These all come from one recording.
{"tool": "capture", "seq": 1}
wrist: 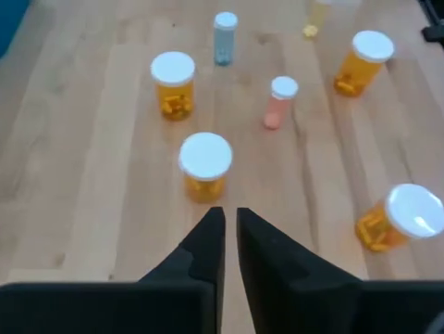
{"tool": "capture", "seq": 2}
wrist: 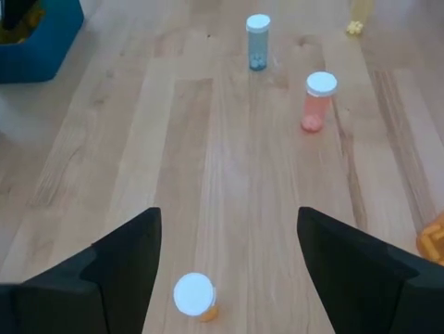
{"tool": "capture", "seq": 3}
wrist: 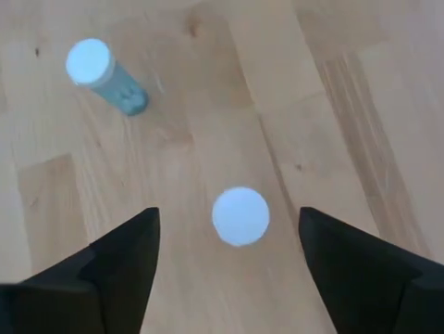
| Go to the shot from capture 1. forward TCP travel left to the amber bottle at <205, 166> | 5.5 inches. |
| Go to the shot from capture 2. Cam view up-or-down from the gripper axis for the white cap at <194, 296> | Down. |
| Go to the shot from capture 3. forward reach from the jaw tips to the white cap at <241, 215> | 0.9 inches. |
